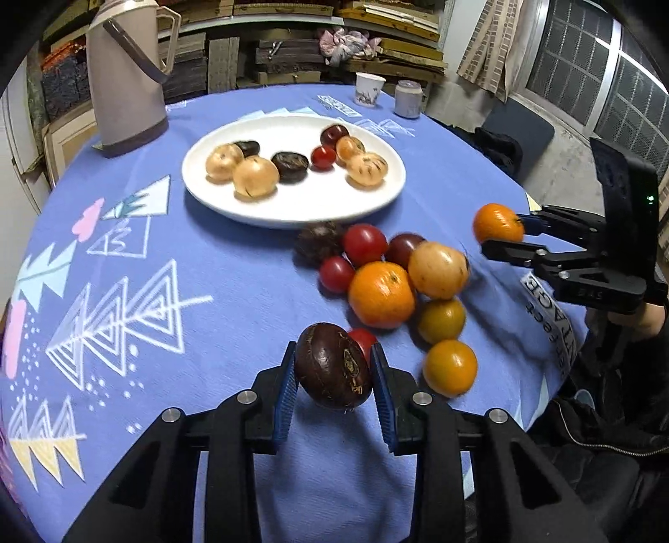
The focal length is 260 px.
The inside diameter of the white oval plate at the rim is 247 millimeters.
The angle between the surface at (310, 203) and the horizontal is 1°.
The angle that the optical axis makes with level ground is 52°.
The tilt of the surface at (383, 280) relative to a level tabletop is 10°.
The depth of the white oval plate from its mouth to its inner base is 30 millimeters.
